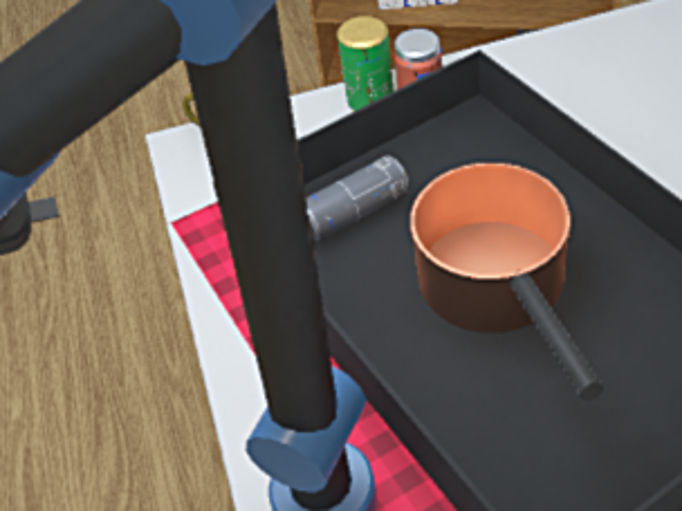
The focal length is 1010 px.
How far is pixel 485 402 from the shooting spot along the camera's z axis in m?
1.042

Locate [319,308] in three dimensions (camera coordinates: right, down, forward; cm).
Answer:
(-1.5, 3.9, 76.3)

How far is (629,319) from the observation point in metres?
1.087

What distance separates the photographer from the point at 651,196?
3.721 feet

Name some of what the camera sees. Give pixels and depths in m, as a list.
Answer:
- can (355, 198): 1.194 m
- pot (499, 240): 1.178 m

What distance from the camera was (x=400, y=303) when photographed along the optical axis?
1139mm

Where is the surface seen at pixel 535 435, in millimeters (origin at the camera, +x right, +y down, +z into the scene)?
(193, 178, 1009)

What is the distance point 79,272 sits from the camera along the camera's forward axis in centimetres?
220.9

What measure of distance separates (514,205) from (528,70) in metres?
0.308

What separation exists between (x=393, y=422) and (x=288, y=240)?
38.4 cm

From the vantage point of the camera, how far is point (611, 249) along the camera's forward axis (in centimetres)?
115.5

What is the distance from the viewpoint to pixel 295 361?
30.67 inches

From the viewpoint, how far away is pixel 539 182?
1117 millimetres
